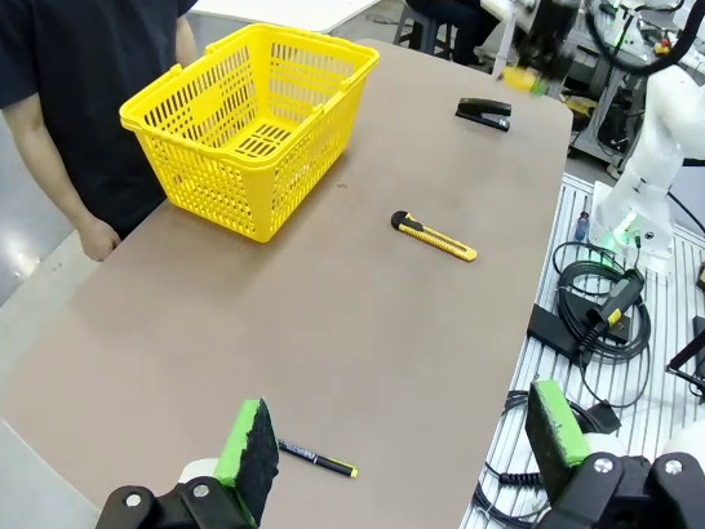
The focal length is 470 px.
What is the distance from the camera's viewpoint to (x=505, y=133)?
0.920m

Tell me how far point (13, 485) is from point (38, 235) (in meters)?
1.194

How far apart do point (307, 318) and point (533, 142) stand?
62.7cm

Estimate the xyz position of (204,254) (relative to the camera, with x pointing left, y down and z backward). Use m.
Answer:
(0.217, -0.014, -0.662)

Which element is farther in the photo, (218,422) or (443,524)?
(218,422)

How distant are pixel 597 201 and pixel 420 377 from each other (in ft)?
2.420

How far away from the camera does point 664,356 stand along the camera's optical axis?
767mm

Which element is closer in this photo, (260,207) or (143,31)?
(260,207)

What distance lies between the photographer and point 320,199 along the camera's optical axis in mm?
750

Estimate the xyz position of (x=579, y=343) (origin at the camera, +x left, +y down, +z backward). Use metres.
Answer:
(-0.406, 0.145, -0.763)

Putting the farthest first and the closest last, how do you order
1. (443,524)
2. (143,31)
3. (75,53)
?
(143,31), (75,53), (443,524)

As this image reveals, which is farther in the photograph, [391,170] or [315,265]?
[391,170]

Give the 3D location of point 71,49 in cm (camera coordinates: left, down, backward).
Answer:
(45.7, -34.2, -60.0)

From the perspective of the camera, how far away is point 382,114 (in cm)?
92.1

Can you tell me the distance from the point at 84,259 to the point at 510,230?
1705 millimetres

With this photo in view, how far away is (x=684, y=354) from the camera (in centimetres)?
62.5

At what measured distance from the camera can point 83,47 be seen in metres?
0.610

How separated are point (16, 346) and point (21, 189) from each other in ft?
3.440

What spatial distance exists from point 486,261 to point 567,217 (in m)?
0.420

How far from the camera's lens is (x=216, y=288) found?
24.69 inches

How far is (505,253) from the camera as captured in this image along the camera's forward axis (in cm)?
70.9

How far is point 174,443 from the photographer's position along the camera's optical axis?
48.9cm

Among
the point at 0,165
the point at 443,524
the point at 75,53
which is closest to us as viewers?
the point at 443,524
